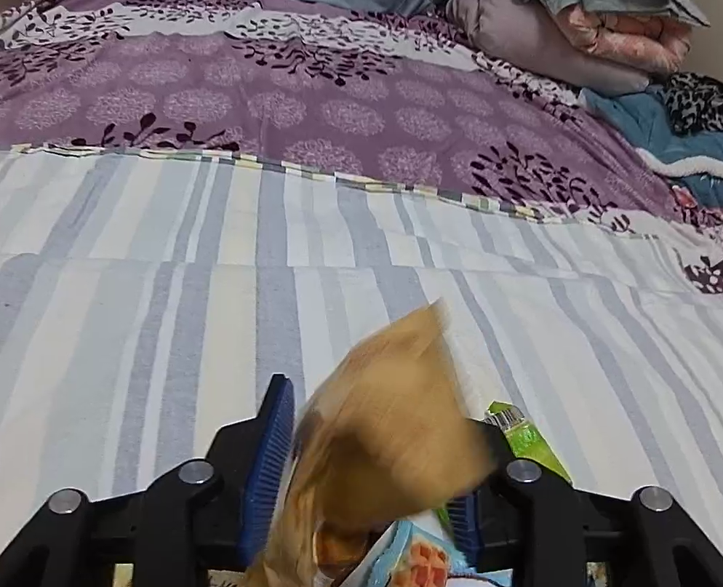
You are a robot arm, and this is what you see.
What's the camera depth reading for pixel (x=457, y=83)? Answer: 0.849 metres.
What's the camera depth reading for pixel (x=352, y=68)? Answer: 0.754 metres.
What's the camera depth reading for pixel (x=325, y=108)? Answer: 0.620 metres.
